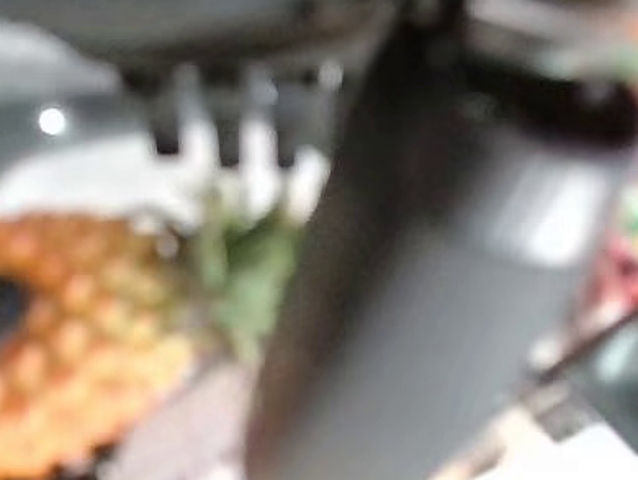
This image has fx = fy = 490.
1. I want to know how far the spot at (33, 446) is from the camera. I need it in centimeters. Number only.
16.1
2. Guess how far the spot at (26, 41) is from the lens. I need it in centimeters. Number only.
19.5
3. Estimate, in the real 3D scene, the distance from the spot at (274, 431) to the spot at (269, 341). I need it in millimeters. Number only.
16
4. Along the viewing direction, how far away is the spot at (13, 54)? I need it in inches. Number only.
7.7
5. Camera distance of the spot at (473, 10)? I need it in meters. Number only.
0.054
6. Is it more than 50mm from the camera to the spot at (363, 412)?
yes
